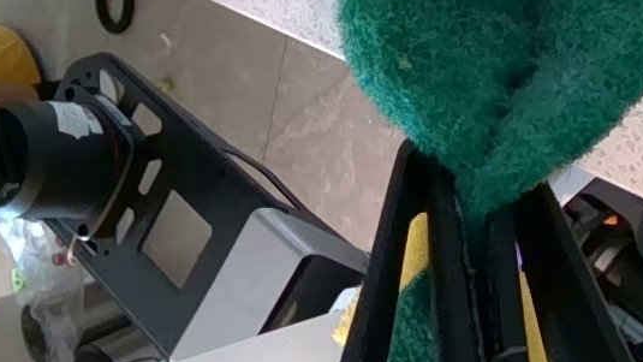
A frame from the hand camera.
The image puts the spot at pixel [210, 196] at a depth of 0.57 meters.
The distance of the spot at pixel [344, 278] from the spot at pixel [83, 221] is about 0.22 meters.
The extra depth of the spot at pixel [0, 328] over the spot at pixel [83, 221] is 1.47 meters.
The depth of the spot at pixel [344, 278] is 0.52 meters.
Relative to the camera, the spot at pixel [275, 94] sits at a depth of 1.73 meters.
